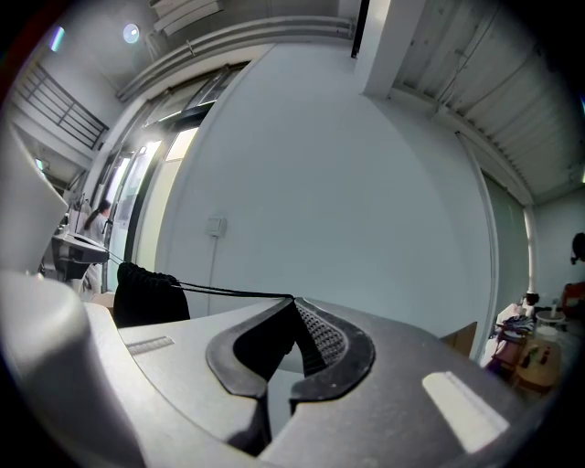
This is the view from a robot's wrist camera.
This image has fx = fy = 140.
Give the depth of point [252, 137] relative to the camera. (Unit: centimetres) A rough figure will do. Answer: 68 cm
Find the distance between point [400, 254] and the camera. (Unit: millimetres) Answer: 520 mm
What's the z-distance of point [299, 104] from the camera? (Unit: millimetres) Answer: 722 mm
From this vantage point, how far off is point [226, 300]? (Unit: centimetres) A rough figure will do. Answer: 52 cm
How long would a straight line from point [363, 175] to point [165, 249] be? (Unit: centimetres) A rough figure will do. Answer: 108 cm
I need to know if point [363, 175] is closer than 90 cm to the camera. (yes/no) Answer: yes
